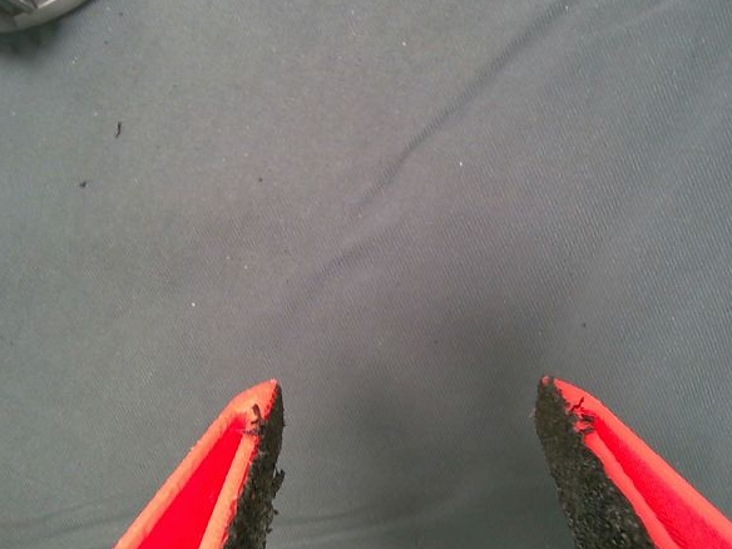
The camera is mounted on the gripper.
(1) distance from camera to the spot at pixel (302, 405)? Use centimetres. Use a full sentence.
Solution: The spot at pixel (302, 405) appears at a camera distance of 16.8 cm.
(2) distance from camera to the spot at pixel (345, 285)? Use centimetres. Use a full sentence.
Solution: The spot at pixel (345, 285) appears at a camera distance of 16.4 cm.
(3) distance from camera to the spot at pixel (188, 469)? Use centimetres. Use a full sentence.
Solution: The spot at pixel (188, 469) appears at a camera distance of 6.7 cm.
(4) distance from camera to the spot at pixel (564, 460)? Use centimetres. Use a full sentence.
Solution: The spot at pixel (564, 460) appears at a camera distance of 8.2 cm.
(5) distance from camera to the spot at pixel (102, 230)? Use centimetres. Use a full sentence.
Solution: The spot at pixel (102, 230) appears at a camera distance of 16.5 cm.
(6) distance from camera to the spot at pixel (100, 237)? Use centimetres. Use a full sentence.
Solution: The spot at pixel (100, 237) appears at a camera distance of 16.5 cm.
